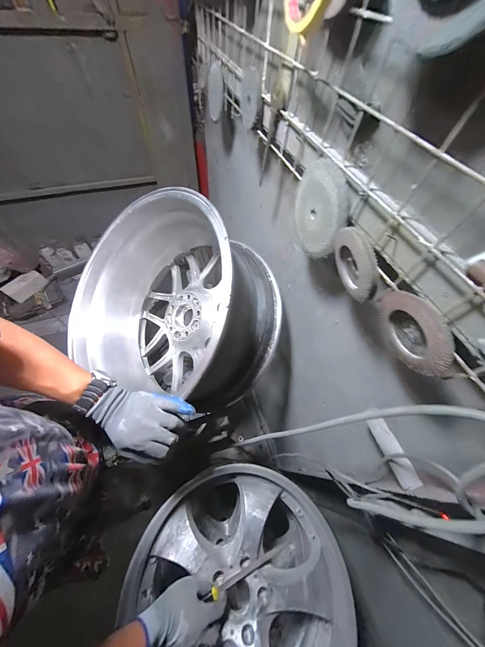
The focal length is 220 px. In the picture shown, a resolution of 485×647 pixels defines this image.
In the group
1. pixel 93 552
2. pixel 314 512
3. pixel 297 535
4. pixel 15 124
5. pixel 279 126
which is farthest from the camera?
pixel 15 124

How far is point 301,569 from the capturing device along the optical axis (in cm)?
49.8

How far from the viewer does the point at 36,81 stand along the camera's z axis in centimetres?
92.0

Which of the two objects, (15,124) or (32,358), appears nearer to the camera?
(32,358)

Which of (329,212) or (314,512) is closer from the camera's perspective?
(329,212)

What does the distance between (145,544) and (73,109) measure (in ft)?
5.84

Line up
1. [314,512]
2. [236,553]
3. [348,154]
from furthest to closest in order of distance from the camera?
[314,512] > [236,553] > [348,154]

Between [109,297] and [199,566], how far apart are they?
0.68 m

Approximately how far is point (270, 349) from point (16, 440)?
1.410 ft

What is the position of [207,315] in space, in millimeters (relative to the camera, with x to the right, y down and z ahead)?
(-92, -20, 580)

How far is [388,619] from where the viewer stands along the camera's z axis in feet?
2.32

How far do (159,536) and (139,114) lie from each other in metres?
1.78

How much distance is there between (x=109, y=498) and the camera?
1.571 feet

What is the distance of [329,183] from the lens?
294mm

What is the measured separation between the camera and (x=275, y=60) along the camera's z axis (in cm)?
35.5

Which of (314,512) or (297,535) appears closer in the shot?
(314,512)

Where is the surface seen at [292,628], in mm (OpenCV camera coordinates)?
(133, 803, 582)

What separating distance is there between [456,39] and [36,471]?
1.715ft

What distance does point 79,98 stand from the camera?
1042 millimetres

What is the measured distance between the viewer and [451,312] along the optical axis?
212mm

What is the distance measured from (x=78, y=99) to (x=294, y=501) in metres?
1.85

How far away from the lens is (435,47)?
0.15 meters

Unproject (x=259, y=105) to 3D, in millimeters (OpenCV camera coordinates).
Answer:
(32, -409, 414)
